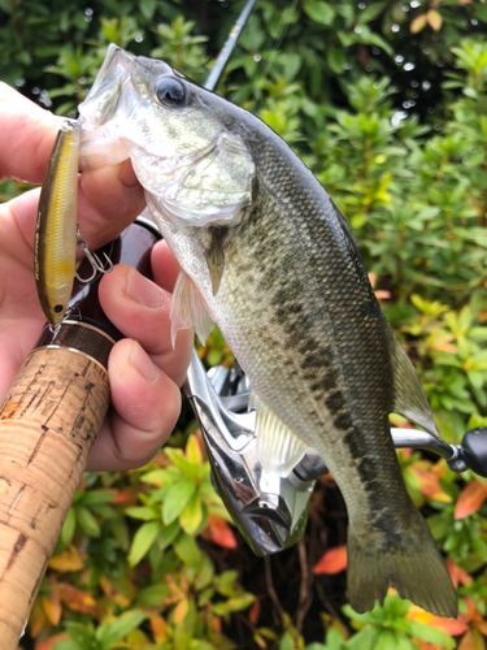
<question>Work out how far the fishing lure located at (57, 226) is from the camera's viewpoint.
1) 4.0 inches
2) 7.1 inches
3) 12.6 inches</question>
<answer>2) 7.1 inches</answer>
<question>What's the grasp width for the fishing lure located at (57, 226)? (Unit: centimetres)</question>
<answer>1.1 centimetres</answer>
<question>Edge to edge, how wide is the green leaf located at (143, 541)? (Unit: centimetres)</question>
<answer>0.9 centimetres</answer>
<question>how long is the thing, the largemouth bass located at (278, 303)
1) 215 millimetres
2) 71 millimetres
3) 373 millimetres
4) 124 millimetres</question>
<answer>1) 215 millimetres</answer>
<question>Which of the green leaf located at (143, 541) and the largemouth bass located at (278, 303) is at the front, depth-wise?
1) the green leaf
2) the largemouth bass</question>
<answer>2) the largemouth bass</answer>
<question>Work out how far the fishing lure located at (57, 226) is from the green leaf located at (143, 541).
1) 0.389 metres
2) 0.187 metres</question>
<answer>2) 0.187 metres</answer>
